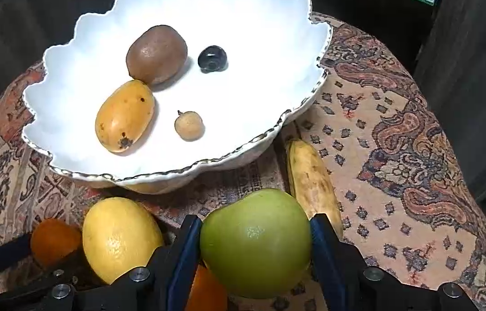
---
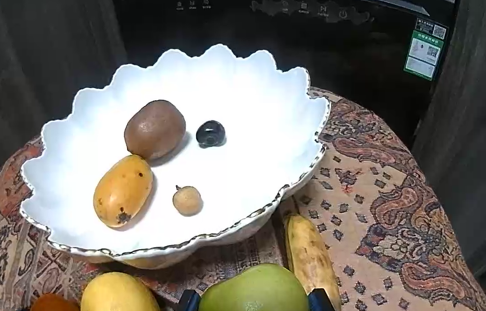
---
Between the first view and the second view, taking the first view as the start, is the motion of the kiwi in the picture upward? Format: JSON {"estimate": "no"}
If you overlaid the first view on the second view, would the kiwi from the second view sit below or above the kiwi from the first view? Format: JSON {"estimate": "below"}
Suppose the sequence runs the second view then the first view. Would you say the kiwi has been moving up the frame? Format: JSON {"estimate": "yes"}
